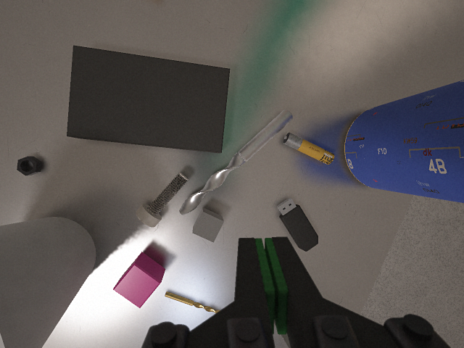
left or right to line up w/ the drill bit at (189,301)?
Left.
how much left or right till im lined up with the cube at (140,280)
Left 7.7 centimetres.
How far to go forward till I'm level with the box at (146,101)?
About 11.6 centimetres.
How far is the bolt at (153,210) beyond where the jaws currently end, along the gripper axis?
About 10.6 centimetres.
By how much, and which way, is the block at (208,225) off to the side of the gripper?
Left 2.7 centimetres.
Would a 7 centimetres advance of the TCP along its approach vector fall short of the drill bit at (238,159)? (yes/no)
Yes.
